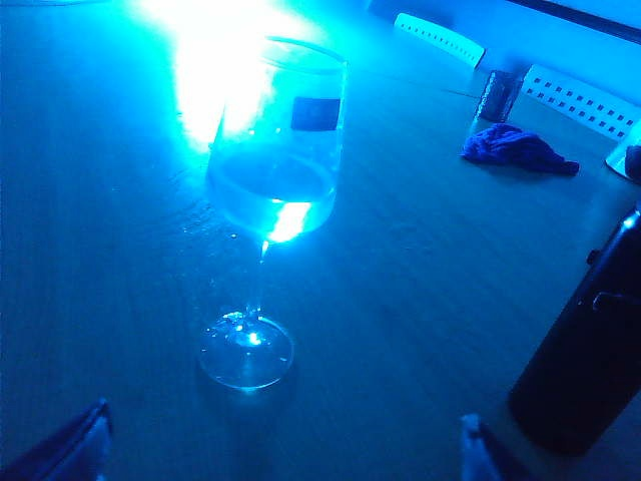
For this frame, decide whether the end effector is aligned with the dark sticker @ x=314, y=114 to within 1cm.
no

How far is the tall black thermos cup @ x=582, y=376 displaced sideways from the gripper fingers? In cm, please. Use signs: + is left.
-17.2

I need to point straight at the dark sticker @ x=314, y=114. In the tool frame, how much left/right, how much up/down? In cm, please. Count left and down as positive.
[-0.1, -2.6]

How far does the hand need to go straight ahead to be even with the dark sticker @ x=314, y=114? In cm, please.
15.8

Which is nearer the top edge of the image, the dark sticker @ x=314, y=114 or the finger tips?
the dark sticker @ x=314, y=114

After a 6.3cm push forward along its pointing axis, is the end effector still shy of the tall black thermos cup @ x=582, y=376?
yes

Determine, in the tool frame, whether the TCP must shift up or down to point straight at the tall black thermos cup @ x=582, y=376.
down

